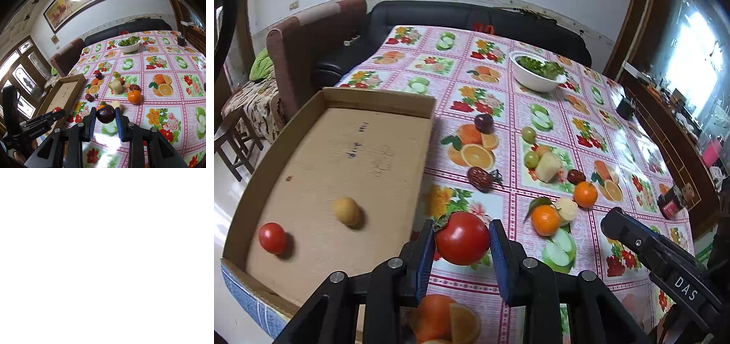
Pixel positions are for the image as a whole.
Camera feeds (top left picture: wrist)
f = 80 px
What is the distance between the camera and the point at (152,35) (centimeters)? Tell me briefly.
The point at (152,35) is at a depth of 37.4 centimeters.
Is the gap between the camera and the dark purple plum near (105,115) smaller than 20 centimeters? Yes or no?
Yes.
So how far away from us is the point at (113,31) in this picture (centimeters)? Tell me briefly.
The distance between the lens and the point at (113,31) is 121.1 centimeters.
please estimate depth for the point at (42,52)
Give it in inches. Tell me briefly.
In this image, the depth of the point at (42,52) is roughly 91.2 inches.
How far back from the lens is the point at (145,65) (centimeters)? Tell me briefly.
The distance from the camera to the point at (145,65) is 27.4 centimeters.
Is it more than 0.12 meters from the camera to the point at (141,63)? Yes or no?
Yes.
